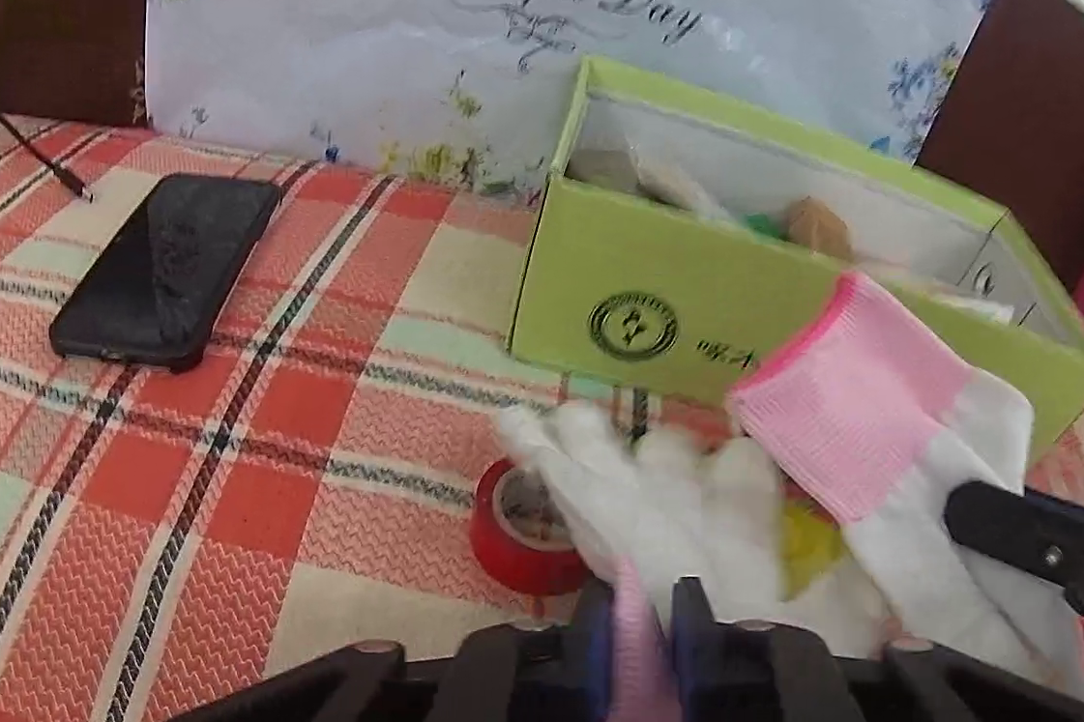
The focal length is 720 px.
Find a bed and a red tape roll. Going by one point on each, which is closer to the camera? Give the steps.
Bed: at (75, 462), depth ≈ 19.2 cm
Red tape roll: at (520, 539), depth ≈ 21.6 cm
Compare the depths: 19.2 < 21.6
Answer: bed
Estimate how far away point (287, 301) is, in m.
0.279
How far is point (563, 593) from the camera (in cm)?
22.6
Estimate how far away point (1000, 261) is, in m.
0.401
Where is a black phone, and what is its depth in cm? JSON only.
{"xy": [162, 269], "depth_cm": 25.8}
